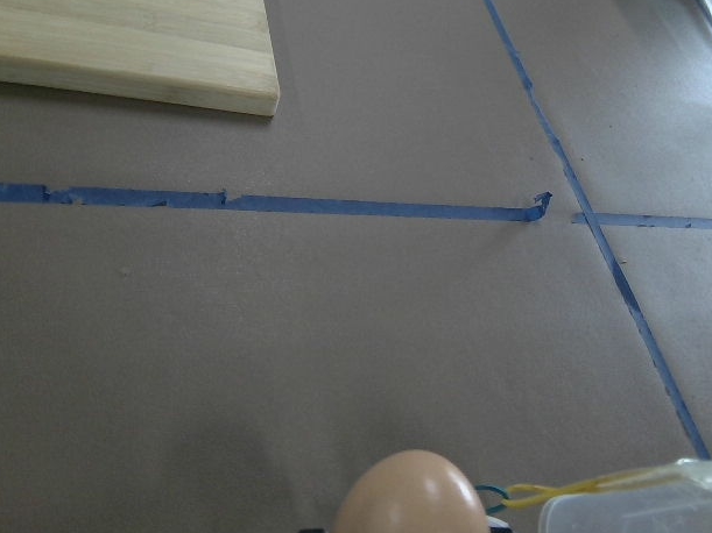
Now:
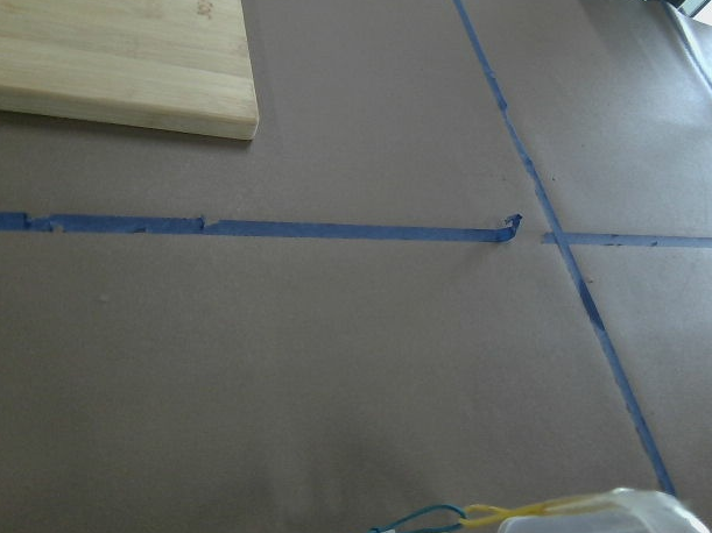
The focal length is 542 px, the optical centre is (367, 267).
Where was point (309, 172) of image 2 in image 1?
[331, 149]
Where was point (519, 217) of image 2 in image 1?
[548, 195]
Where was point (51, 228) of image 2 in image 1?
[71, 201]
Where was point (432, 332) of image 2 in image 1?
[462, 310]
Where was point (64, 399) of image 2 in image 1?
[84, 372]
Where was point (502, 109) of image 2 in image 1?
[527, 89]
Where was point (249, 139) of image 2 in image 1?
[270, 115]
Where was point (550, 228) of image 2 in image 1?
[580, 208]
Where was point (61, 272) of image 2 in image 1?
[80, 245]
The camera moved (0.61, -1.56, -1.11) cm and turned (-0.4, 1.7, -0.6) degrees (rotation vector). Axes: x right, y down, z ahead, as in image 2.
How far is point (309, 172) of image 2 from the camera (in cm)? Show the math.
Match in image 1: (331, 149)
Lens distortion: small
Corrected for the turn = (331, 149) rotated by (0.4, -1.7, 0.6) degrees = (316, 144)
Parallax in y = 144 - 172 = -28 px
Pixels from centre = 144 - 267 = -123 px
Depth = (focal length * move down - pixels from centre * move ahead) / parallax = (542 * (-1.56) - (-123) * (-1.11)) / (-28) = (-845.52 - 136.53) / (-28) = -982.05 / (-28) = 35.1 cm
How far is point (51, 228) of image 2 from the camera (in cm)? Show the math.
Match in image 1: (71, 201)
Lens distortion: small
Corrected for the turn = (71, 201) rotated by (0.4, -1.7, 0.6) degrees = (50, 193)
Parallax in y = 193 - 228 = -35 px
Pixels from centre = 193 - 267 = -74 px
Depth = (focal length * move down - pixels from centre * move ahead) / parallax = (542 * (-1.56) - (-74) * (-1.11)) / (-35) = (-845.52 - 82.14) / (-35) = -927.66 / (-35) = 26.5 cm
